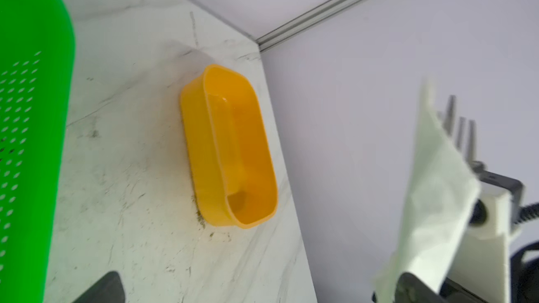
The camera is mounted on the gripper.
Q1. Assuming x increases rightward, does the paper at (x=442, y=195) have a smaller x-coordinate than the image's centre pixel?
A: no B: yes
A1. A

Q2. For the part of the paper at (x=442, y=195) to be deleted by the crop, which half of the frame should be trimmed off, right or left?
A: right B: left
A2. A

